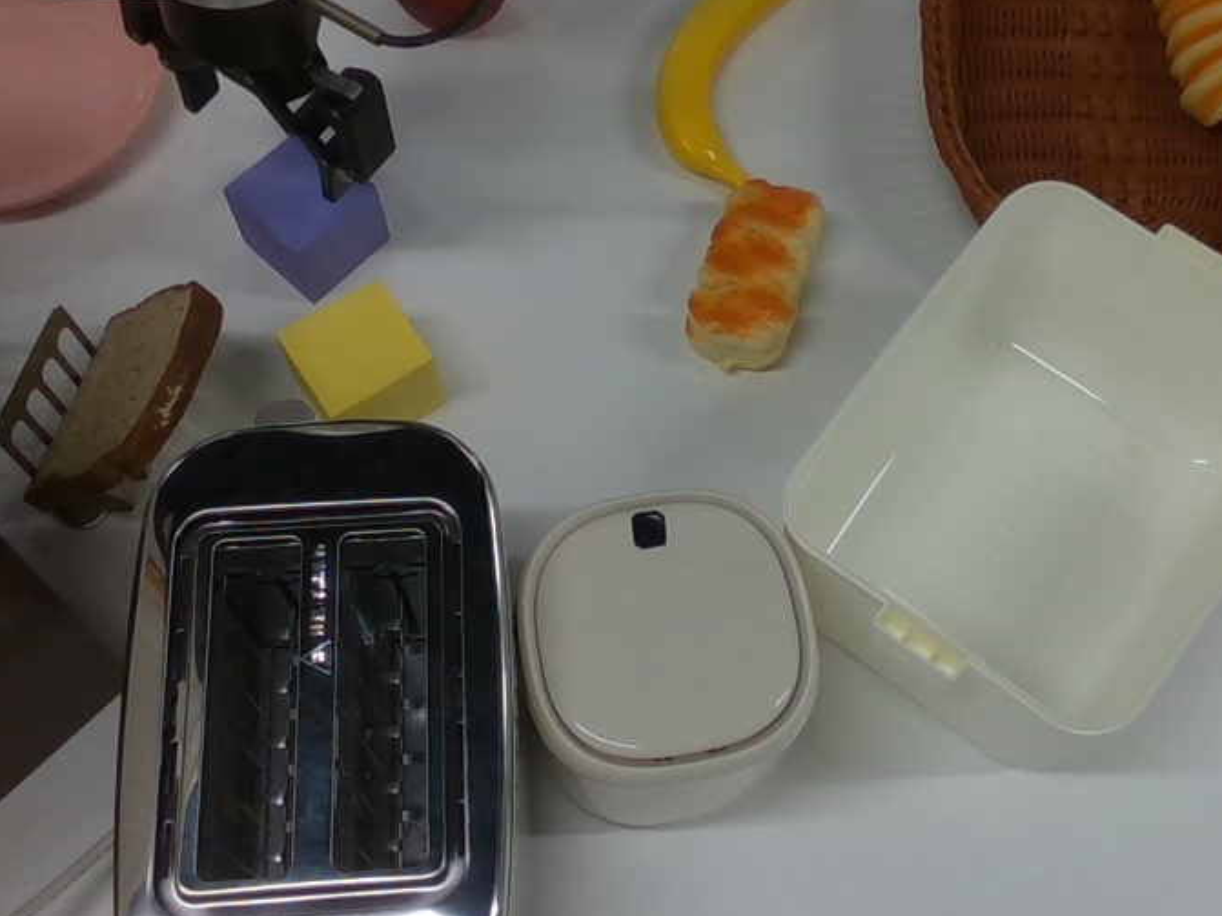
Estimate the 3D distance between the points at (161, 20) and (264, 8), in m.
0.14
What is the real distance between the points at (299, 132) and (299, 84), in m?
0.03
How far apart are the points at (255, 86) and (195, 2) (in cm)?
7.2
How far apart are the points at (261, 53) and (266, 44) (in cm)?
0.7
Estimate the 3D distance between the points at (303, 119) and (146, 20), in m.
0.10
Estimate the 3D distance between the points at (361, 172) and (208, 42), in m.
0.10
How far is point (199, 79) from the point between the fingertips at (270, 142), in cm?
4.9
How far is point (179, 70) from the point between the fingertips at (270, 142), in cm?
6.0
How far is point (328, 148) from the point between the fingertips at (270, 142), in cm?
7.3
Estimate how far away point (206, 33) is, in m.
0.73
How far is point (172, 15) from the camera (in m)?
0.74
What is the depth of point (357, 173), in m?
0.81
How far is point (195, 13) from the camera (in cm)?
72.0
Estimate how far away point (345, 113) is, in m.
0.77
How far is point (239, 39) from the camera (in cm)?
73.3
